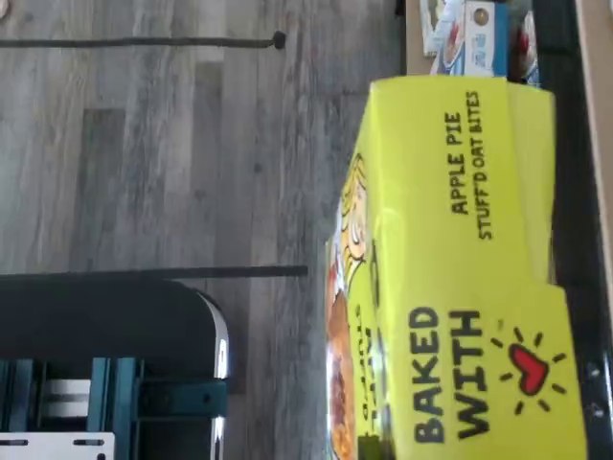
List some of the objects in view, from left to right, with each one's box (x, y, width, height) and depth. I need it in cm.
- cardboard box: [405, 0, 30, 75], 104.9 cm
- blue and white box: [431, 0, 78, 77], 82.2 cm

